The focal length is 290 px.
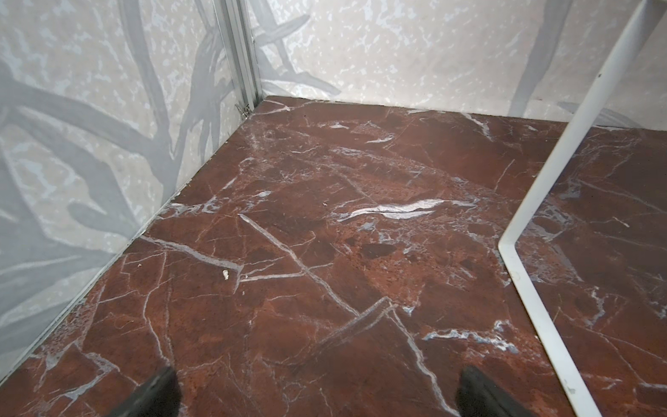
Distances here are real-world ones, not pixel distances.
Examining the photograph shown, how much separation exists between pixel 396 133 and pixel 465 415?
304 mm

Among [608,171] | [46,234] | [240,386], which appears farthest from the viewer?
[608,171]

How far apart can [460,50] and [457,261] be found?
278mm

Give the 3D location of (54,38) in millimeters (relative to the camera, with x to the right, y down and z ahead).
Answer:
(-225, -128, 223)

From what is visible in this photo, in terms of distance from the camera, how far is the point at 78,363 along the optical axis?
174mm

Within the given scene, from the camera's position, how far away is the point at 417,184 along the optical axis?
28.9cm

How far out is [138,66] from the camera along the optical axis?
29.6 centimetres

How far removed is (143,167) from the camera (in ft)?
1.041

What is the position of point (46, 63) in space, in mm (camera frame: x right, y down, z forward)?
(-229, -108, 219)

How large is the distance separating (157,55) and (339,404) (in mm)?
366

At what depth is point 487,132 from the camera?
348 millimetres

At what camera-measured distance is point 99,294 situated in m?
0.208

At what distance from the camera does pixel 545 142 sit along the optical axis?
331 mm

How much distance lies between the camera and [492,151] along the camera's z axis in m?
0.323

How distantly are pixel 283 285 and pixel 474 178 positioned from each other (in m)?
0.210

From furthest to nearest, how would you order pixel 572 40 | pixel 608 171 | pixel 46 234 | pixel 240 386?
pixel 572 40
pixel 608 171
pixel 46 234
pixel 240 386

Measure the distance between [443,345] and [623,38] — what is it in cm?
16.7

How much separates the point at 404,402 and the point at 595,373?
0.112 meters

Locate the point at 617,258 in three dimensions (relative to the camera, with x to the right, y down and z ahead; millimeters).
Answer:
(211, 36, 224)

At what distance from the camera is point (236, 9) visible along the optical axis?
0.390m

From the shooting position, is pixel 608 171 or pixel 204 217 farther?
pixel 608 171

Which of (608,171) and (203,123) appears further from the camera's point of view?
(203,123)

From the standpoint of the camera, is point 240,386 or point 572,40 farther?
point 572,40
